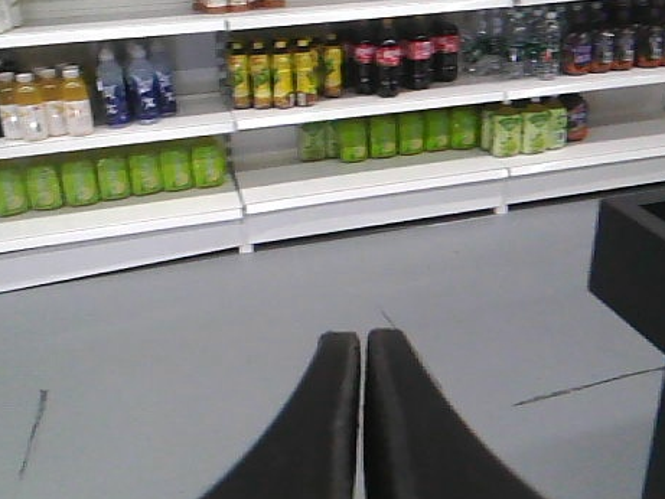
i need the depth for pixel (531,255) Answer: roughly 217.8cm
